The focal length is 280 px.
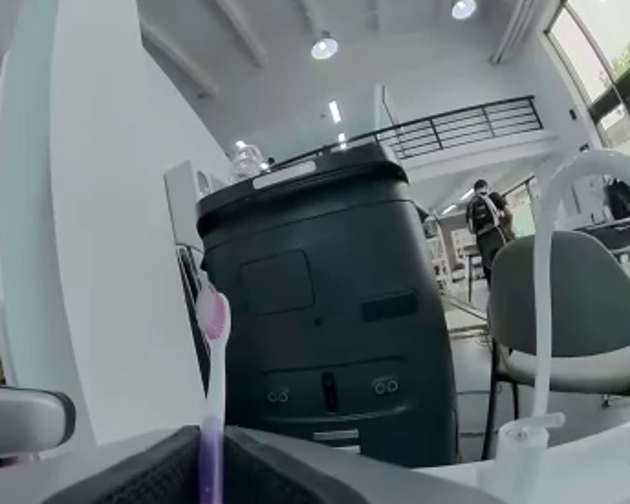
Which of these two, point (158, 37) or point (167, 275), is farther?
point (158, 37)

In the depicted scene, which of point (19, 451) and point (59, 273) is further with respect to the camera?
point (59, 273)

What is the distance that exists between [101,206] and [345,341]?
1.663 feet

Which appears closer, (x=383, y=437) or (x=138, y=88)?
(x=138, y=88)

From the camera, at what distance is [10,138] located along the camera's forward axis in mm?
261

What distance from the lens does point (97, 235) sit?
0.935ft

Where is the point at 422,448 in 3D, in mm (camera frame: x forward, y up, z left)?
(538, -406, -262)

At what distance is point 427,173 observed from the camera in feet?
19.317

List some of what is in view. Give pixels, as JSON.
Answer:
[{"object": "slim pink-and-lilac plastic toothbrush", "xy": [211, 367]}]

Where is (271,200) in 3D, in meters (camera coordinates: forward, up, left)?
(0.594, 0.111, 0.088)

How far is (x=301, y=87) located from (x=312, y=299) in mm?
6611

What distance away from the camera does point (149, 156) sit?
1.440 ft

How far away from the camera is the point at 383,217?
604mm

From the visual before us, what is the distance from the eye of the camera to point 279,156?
680.3cm

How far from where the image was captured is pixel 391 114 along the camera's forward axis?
6113 millimetres

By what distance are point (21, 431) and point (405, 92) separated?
719.9cm

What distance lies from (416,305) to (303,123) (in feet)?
22.146

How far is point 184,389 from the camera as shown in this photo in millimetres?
378
